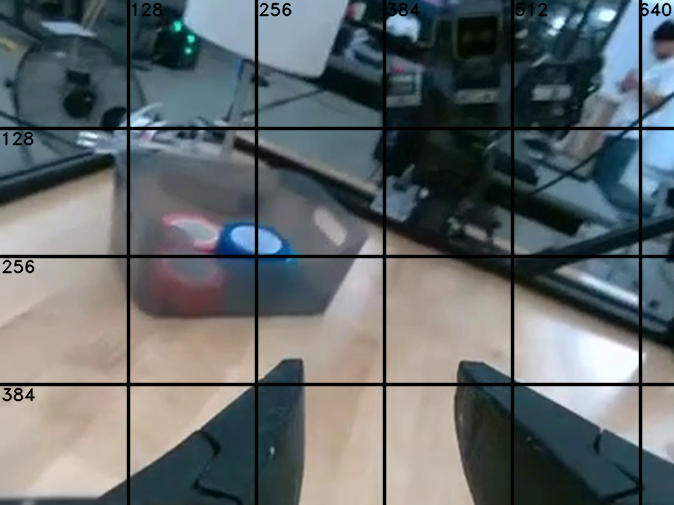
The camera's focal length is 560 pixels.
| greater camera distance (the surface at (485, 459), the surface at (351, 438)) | the surface at (351, 438) |
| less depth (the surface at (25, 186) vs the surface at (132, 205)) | the surface at (132, 205) |
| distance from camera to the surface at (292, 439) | 3.4 inches |
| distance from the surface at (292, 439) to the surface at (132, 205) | 14.4 inches |
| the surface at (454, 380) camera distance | 19.4 inches |
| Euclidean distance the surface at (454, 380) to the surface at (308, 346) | 5.3 inches |
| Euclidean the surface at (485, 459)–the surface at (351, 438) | 12.0 inches |
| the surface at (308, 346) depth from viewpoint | 18.1 inches |
